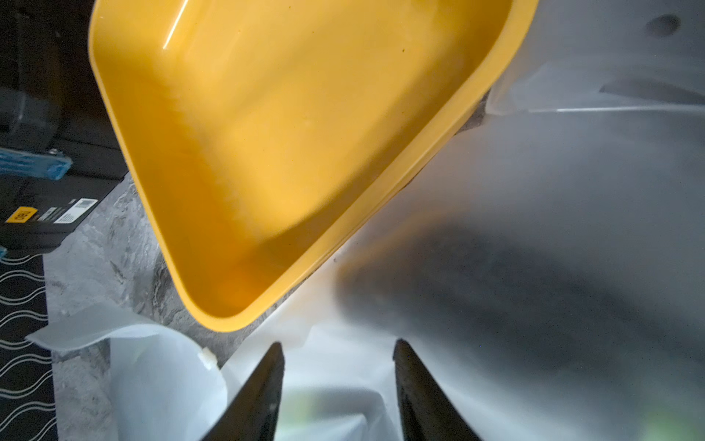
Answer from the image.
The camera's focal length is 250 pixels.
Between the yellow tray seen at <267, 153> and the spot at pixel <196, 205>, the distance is 7 cm.
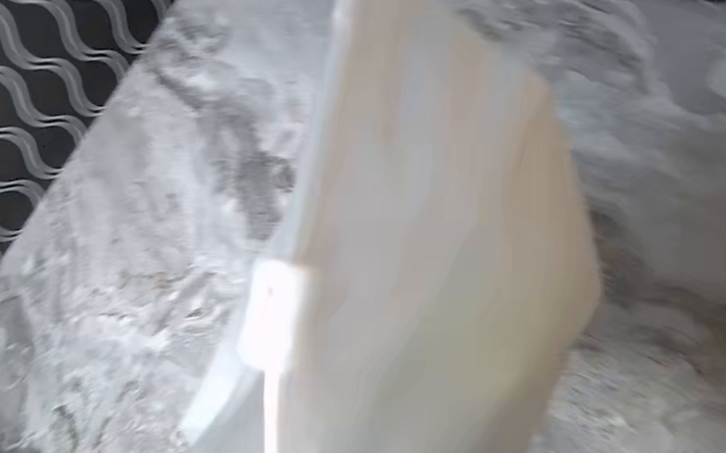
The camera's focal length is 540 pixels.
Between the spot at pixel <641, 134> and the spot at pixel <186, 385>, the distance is 30 cm.
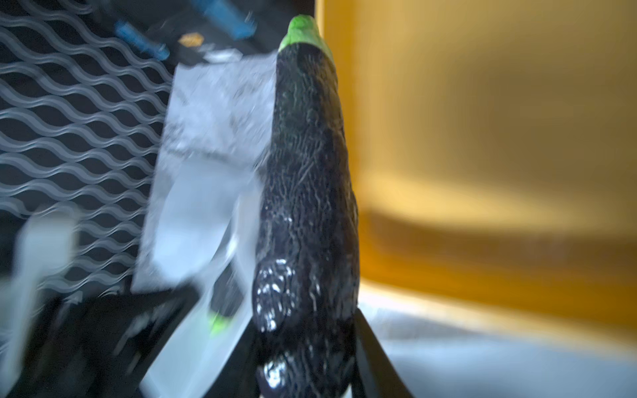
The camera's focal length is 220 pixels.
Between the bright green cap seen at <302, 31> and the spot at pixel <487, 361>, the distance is 25 cm.
